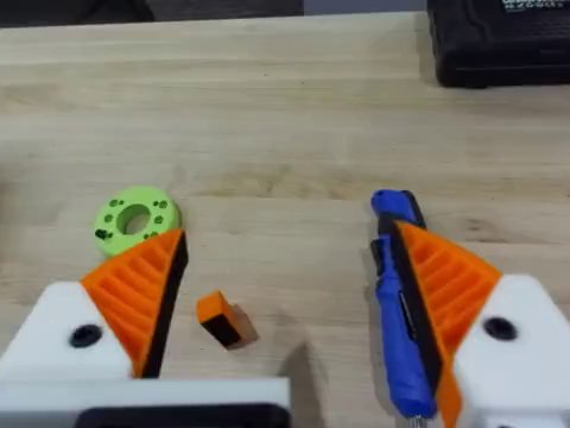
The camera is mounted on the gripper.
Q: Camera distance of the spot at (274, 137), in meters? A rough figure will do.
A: 0.53 m
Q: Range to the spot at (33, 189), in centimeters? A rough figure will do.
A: 53 cm
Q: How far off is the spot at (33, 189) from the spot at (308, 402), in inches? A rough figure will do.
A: 16 in
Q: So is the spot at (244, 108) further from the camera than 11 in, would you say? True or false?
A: true
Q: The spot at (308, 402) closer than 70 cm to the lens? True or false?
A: true
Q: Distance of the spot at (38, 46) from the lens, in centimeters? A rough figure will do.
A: 67 cm
